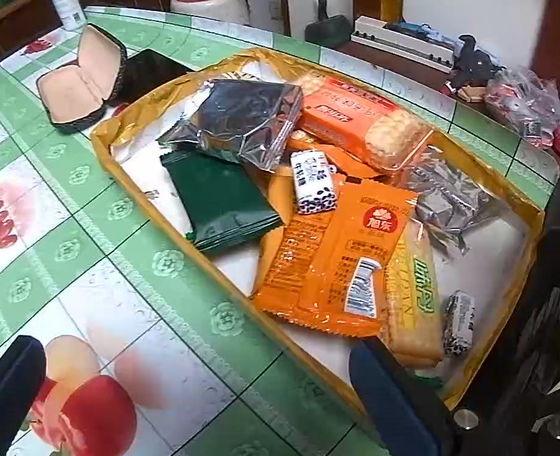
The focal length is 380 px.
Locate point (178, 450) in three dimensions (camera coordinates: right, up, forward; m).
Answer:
(-0.049, -0.120, 0.170)

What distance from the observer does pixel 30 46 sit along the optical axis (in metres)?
0.516

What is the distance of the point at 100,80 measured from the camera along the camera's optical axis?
359 mm

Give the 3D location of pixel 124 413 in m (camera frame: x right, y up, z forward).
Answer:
(-0.084, -0.107, 0.180)

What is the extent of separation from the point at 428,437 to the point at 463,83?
117.2 centimetres

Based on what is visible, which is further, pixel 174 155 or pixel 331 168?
pixel 174 155

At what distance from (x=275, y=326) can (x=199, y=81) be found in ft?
0.774

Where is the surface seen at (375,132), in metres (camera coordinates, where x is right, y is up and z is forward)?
(0.064, 0.061, 0.235)

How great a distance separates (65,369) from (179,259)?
0.348 ft

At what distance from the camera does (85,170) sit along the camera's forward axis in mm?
299

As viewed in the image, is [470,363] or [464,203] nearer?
[470,363]

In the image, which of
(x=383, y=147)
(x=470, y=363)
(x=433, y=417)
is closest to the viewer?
(x=433, y=417)

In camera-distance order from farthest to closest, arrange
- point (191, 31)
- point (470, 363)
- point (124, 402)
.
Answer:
1. point (191, 31)
2. point (124, 402)
3. point (470, 363)

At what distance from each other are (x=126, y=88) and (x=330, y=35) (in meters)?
1.154

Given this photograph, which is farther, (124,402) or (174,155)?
(174,155)

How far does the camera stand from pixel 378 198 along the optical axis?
7.88 inches

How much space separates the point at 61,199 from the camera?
0.915 ft

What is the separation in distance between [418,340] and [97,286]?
202 millimetres

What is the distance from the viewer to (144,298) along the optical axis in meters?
0.225

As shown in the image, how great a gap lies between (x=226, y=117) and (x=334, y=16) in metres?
1.380

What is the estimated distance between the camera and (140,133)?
286mm

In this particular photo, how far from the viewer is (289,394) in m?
0.191

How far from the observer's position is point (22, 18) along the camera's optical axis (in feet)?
3.022
